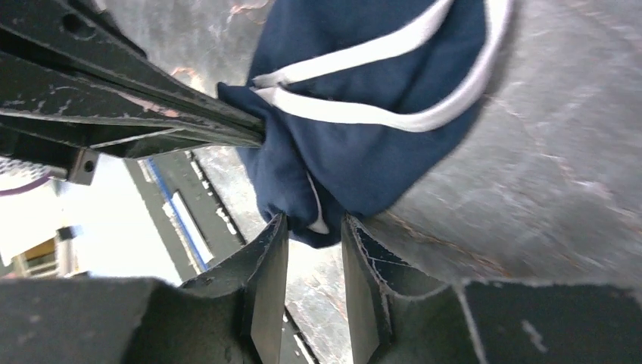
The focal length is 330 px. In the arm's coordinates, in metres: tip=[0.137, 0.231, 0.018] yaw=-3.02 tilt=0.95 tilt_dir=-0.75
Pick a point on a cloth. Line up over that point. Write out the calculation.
Cloth: at (369, 76)
Spot straight below the gripper: (315, 219)
Gap right in the picture ≈ 0.024 m
Gap up in the picture ≈ 0.061 m
Picture right, in the arm's axes = (cos(yaw), sin(yaw)) = (cos(-3.02), sin(-3.02)) = (-0.993, -0.121)
Picture up, in the arm's axes = (-sin(yaw), cos(yaw)) = (0.121, -0.993)
Move = gap right × picture right + gap up × picture up = 0.024 × (-0.993, -0.121) + 0.061 × (0.121, -0.993) = (-0.016, -0.063) m
Goal = tip + move = (0.137, 0.231) + (-0.016, -0.063) = (0.121, 0.168) m
Distance to move = √((-0.016)² + (-0.063)²) = 0.065 m
Lined up before the move (within 0.02 m)? 0.065 ≥ 0.02, so no
